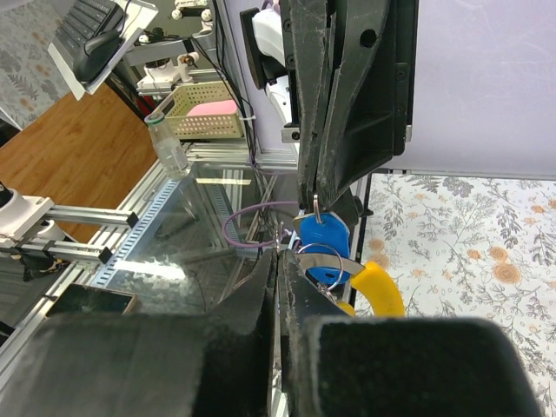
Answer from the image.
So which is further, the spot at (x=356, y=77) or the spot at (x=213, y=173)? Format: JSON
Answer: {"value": "spot at (x=213, y=173)"}
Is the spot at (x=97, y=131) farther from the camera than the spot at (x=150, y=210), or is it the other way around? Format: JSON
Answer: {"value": "spot at (x=97, y=131)"}
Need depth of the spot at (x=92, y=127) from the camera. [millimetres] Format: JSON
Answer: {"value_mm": 2025}
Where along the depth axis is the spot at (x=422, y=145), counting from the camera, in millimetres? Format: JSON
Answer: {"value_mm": 773}
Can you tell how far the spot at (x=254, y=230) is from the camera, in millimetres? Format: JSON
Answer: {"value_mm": 713}
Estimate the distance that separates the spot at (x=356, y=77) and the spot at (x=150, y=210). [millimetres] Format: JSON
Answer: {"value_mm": 744}
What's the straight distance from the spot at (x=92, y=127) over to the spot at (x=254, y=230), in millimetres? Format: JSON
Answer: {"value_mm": 1784}
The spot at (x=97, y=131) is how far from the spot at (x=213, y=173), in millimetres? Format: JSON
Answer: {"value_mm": 1548}
